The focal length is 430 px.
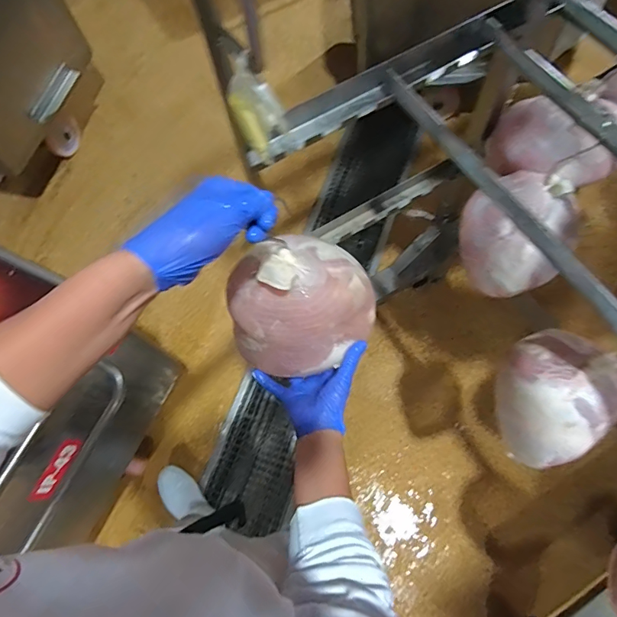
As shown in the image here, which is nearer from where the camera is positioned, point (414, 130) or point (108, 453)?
point (108, 453)

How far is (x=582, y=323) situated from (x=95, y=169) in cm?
177.9

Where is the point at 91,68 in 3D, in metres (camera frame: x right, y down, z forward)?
(-0.831, -0.919, 1.642)

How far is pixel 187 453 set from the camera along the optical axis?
1296mm

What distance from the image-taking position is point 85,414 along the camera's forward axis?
83.0cm

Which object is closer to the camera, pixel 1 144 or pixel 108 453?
pixel 108 453

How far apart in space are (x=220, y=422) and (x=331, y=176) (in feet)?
3.167

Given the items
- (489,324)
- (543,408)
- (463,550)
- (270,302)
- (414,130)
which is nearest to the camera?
(270,302)

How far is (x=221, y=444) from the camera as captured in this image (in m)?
1.318

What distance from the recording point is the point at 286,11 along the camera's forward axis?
6.121 feet

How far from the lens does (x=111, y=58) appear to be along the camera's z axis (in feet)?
5.991

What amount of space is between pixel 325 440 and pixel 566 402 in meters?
0.328

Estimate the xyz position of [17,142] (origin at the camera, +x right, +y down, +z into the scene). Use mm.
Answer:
(-960, -547, 1414)

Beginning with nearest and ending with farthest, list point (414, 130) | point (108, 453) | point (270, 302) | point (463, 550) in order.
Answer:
point (270, 302), point (108, 453), point (463, 550), point (414, 130)

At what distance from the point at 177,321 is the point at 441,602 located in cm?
111.4

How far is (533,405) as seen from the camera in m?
0.587

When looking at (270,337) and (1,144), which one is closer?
(270,337)

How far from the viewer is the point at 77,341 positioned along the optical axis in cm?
31.6

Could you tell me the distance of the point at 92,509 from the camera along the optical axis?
1000 millimetres

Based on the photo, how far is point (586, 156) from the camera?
716 millimetres

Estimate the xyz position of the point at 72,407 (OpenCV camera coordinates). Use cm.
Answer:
(-44.2, 18.5, 80.2)

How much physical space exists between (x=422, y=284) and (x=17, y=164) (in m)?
1.412

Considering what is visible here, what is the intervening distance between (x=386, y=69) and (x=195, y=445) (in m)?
1.128
